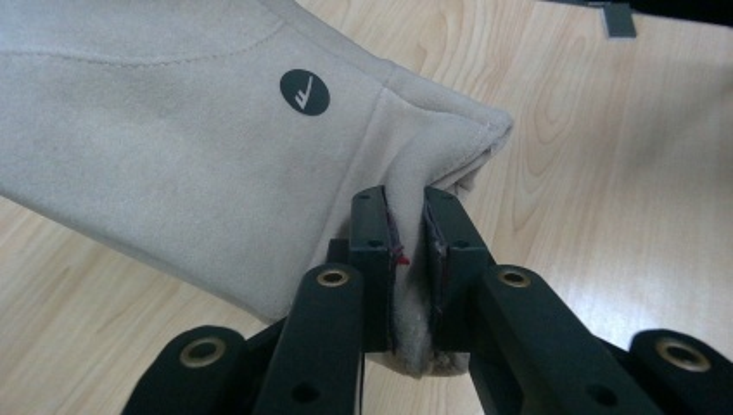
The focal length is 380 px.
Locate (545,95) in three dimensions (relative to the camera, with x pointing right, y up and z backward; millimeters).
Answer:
(140, 88, -294)

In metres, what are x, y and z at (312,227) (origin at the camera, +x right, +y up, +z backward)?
(-0.020, -0.007, -0.134)

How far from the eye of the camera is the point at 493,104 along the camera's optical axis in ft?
0.972

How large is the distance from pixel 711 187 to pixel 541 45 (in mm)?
166

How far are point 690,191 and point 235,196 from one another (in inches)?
10.91

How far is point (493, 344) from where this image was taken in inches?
2.71

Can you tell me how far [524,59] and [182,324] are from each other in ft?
1.086

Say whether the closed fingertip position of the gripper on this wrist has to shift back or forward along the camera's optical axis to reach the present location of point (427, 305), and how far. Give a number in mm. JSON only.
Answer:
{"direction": "back", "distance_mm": 26}

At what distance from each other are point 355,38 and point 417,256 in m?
0.317

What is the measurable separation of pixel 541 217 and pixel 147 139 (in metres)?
0.226

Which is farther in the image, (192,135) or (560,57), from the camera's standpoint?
(560,57)

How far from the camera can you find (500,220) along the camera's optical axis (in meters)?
0.248

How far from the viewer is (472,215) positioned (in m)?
0.253

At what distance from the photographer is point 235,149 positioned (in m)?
0.133

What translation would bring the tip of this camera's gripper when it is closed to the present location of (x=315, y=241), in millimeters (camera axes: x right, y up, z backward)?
(-27, -4, -18)

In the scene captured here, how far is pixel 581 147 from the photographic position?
266mm

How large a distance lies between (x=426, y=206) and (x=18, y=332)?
0.307m

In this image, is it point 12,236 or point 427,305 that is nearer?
point 427,305

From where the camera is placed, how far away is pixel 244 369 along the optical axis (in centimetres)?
5.8

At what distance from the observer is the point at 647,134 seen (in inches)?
10.42

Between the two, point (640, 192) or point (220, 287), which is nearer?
point (220, 287)

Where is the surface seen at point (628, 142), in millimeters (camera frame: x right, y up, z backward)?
(185, 46, -264)

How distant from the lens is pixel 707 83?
0.278m

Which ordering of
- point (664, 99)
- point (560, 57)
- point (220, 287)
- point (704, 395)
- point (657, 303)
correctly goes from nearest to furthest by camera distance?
point (704, 395) < point (220, 287) < point (657, 303) < point (664, 99) < point (560, 57)

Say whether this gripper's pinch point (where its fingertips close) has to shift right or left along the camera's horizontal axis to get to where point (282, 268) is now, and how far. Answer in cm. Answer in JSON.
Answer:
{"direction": "left", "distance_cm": 3.7}

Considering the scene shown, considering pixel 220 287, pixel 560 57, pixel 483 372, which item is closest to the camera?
pixel 483 372

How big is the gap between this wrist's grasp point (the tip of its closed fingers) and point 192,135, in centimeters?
7.6
